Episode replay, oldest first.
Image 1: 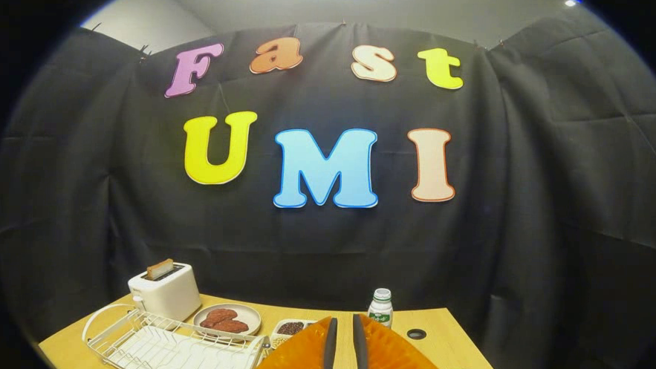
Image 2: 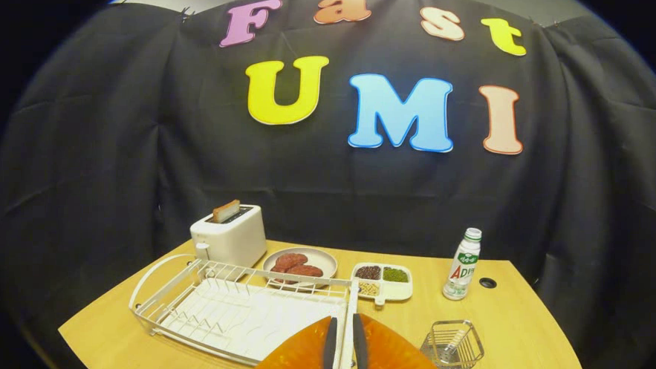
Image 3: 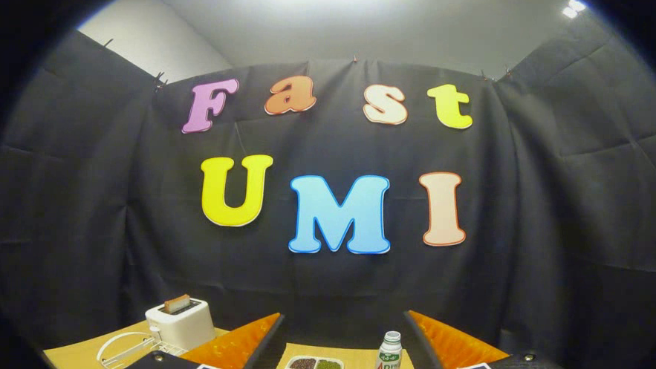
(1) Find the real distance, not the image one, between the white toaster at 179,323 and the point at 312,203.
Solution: They're about 0.613 m apart.
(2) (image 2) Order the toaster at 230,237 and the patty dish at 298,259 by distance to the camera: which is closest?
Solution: The toaster is nearer the lens.
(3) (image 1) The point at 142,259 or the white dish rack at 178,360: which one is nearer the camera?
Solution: The white dish rack at 178,360 sits closer.
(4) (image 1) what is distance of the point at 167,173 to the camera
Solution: The camera is 0.818 m from the point at 167,173.
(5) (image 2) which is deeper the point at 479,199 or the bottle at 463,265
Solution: The point at 479,199, it's more distant.
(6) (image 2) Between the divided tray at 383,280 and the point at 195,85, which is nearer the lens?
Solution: The closer one is the divided tray at 383,280.
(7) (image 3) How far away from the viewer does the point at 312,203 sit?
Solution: I'd say 0.836 m.
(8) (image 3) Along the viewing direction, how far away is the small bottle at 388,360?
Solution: About 0.374 m from the camera.
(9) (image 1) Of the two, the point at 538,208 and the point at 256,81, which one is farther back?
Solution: That would be the point at 256,81.
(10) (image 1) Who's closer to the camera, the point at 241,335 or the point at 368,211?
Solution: The point at 241,335 is closer.
